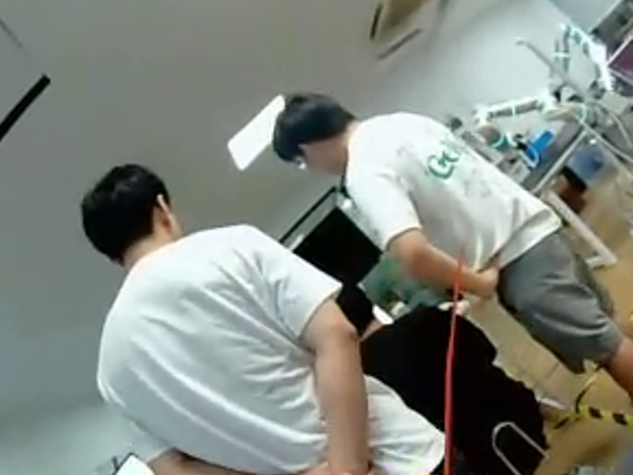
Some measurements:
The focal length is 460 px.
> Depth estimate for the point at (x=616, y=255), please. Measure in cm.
256 centimetres
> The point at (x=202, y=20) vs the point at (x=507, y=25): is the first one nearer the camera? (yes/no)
yes
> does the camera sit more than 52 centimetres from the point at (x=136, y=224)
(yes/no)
yes
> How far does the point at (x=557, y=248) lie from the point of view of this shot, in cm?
113 centimetres
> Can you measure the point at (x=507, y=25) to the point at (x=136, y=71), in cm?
444 centimetres
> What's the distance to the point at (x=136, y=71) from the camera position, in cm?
208 centimetres
